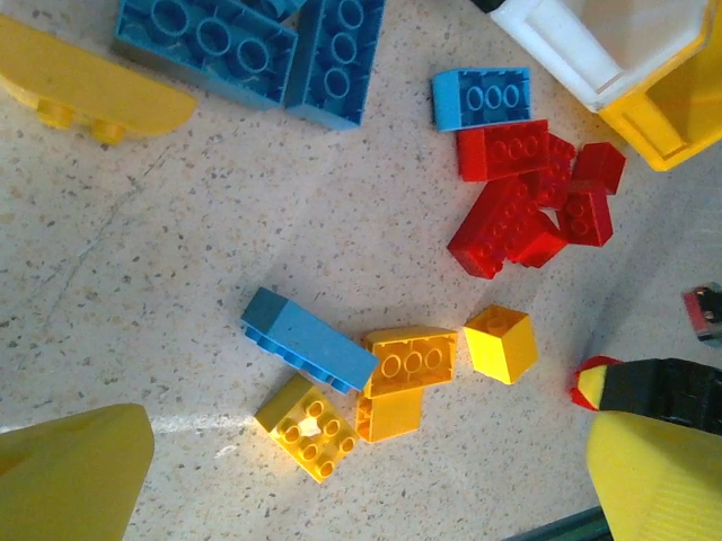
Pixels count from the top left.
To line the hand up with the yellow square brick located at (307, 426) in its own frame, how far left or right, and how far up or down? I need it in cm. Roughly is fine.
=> 3 cm left, 10 cm down
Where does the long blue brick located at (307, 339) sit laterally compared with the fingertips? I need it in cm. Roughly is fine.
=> 3 cm left
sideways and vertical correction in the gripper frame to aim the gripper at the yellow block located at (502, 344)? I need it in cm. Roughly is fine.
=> 9 cm right, 10 cm down
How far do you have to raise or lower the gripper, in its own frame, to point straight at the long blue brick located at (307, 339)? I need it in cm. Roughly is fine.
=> 5 cm down
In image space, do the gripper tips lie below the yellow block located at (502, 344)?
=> yes
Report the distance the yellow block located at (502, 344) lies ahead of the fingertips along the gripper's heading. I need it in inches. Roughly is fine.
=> 6 in
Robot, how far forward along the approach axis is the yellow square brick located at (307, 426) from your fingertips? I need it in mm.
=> 93 mm
